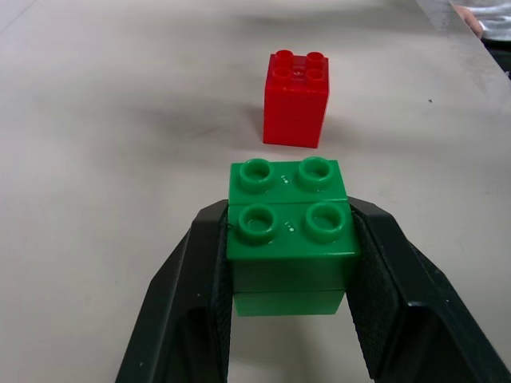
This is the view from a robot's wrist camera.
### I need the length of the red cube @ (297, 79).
I'd guess 48 millimeters.

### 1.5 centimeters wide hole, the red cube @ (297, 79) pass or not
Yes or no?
no

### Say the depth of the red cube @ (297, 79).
I'd estimate 163 millimeters.

